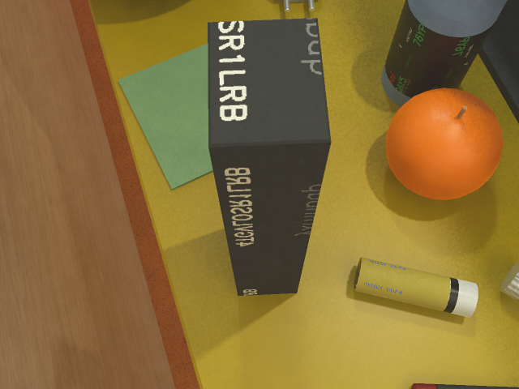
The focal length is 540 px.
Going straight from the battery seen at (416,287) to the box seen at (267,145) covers 19 centimetres.
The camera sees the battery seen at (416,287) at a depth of 32 centimetres.
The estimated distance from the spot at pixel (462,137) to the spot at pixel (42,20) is 78 centimetres.
